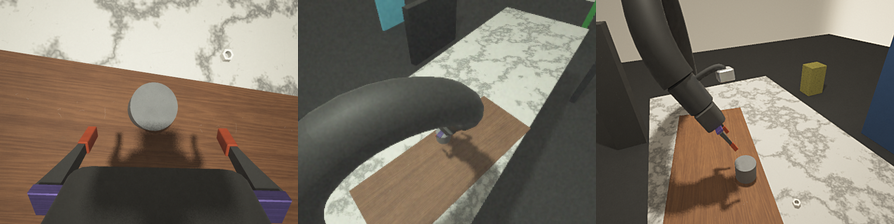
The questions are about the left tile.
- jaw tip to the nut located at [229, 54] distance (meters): 0.214
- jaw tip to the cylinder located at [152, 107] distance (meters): 0.079
